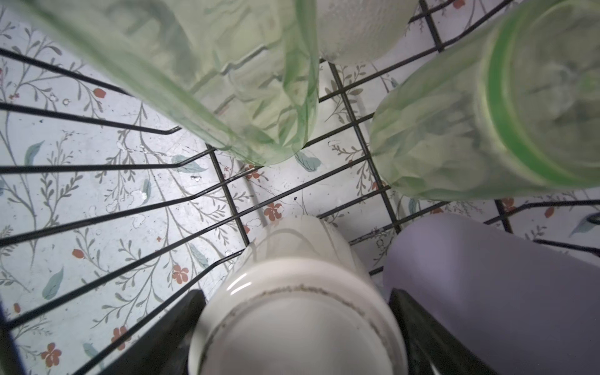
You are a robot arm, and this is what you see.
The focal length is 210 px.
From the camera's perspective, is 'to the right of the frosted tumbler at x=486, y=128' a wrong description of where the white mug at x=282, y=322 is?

yes

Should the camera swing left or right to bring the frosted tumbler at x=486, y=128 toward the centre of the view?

right

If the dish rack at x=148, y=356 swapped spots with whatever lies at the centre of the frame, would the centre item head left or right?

left

